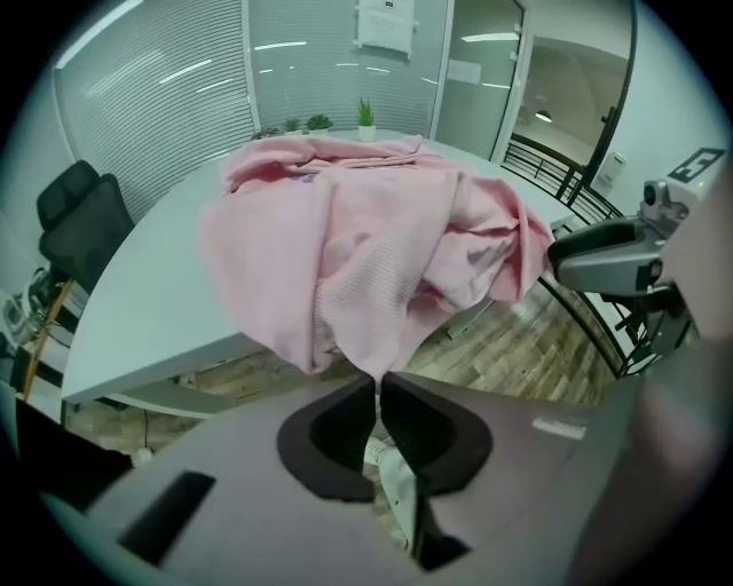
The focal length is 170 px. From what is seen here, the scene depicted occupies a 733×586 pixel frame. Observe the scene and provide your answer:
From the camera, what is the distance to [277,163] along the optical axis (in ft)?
0.629

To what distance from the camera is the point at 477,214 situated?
0.125 metres

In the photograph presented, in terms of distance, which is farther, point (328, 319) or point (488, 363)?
point (488, 363)

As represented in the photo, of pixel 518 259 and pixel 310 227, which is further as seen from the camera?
pixel 518 259

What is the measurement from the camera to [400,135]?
59.9cm

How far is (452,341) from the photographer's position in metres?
0.850

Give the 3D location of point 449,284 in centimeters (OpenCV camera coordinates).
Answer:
(6.1, -0.4, 12.8)

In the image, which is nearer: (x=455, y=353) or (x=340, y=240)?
(x=340, y=240)

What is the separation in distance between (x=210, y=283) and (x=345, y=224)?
0.103 metres

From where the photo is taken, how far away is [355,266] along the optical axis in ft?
0.317

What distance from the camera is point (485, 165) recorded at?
360mm

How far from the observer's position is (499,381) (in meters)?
0.713

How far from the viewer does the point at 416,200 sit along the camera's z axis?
0.370 ft

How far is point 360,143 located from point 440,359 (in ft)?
2.921

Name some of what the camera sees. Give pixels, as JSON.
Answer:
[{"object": "dark railing", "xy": [584, 332]}, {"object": "pink fabric", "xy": [367, 240]}]

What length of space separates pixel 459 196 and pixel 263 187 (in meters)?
0.229

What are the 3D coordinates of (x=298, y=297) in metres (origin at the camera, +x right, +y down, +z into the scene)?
(-0.042, 0.004, 0.094)

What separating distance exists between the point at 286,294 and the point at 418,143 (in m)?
0.347
